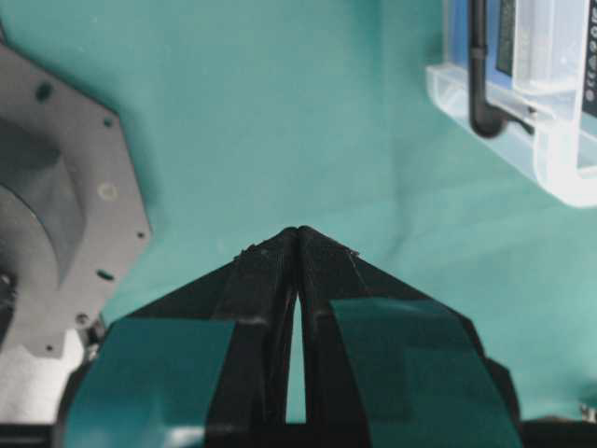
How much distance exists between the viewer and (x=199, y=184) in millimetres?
417

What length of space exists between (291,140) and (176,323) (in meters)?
0.330

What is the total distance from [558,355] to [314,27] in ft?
1.254

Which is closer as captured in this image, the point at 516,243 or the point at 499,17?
the point at 499,17

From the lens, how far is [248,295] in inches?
4.25

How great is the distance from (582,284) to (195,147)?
35.7 cm

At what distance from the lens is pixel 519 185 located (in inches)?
18.24

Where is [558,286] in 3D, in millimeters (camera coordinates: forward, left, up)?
(516, -234, -58)

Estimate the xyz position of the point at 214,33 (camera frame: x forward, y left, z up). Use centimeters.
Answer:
(37.4, 4.8, 11.8)

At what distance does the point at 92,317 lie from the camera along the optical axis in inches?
16.96

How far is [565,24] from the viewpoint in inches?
9.62

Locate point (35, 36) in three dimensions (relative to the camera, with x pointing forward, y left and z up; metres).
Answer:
(0.358, 0.153, 0.111)

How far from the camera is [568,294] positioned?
1.713ft

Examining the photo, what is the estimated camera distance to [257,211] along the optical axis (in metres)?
0.434

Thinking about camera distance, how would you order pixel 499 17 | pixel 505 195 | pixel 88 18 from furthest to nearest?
pixel 505 195, pixel 88 18, pixel 499 17

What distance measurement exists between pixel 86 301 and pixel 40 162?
0.352 feet

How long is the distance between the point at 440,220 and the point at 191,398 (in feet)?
1.339

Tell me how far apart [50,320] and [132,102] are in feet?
0.557

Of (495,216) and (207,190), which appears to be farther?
(495,216)

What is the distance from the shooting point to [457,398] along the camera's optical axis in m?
0.078

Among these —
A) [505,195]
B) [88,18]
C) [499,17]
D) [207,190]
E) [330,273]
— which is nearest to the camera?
[330,273]

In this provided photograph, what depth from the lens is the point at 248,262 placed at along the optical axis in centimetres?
12.9

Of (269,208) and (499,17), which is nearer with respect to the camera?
(499,17)
